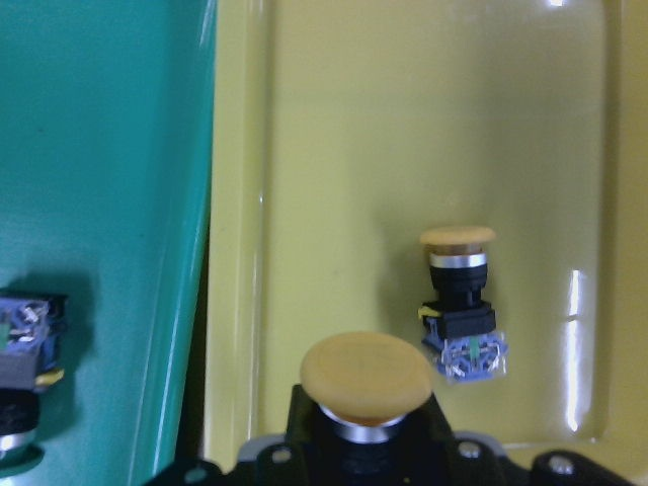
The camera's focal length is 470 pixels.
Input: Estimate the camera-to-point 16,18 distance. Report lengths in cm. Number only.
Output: 22.7
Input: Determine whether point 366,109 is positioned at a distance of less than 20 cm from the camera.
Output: no
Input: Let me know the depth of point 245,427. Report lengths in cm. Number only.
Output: 23.9
